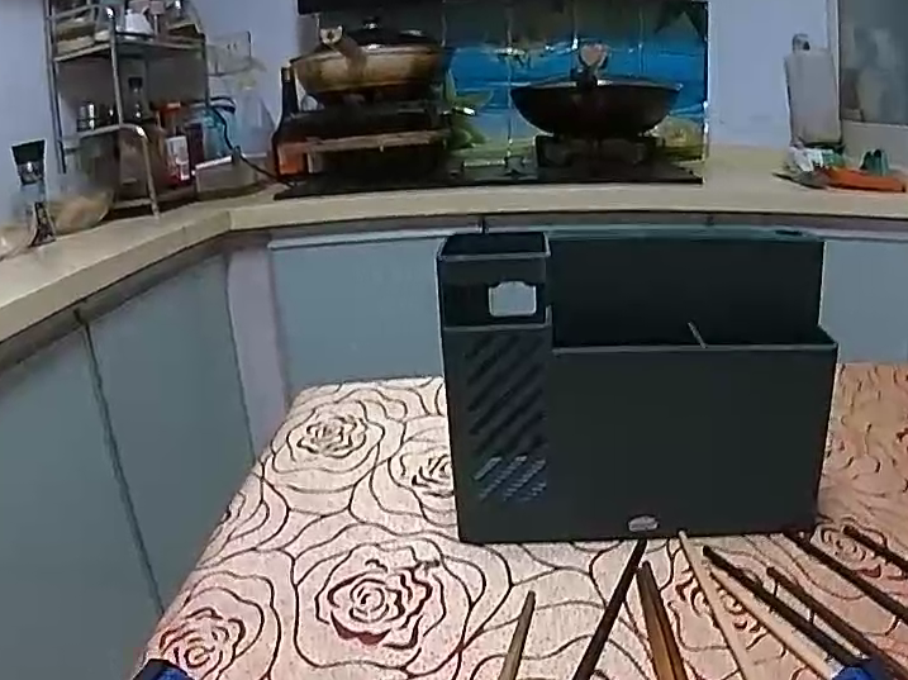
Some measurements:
The Euclidean distance from the dark utensil holder near column 631, row 383 to the light bamboo chopstick near column 645, row 583 measures 4.1in.
The span of the dark utensil holder from edge to edge is 8.2in.
